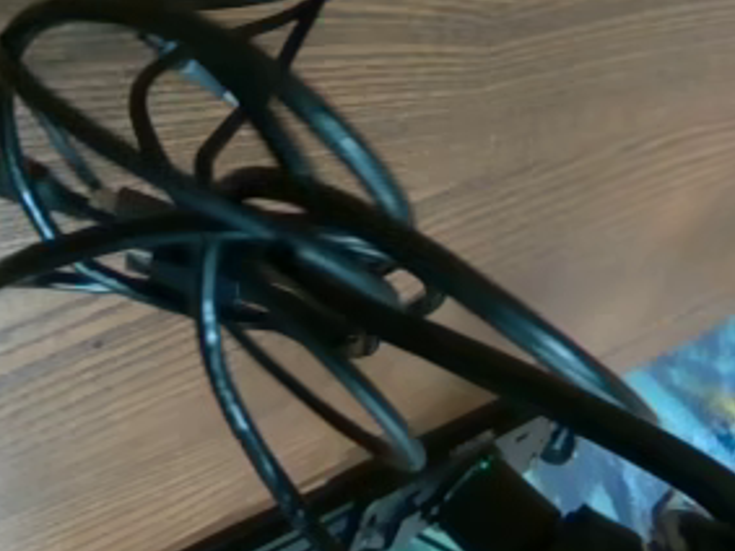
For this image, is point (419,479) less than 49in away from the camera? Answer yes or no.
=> yes
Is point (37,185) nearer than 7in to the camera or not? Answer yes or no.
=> no
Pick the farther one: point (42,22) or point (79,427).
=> point (79,427)
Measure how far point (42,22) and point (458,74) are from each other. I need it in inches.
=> 7.9in
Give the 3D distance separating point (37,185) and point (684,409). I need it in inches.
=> 40.2in
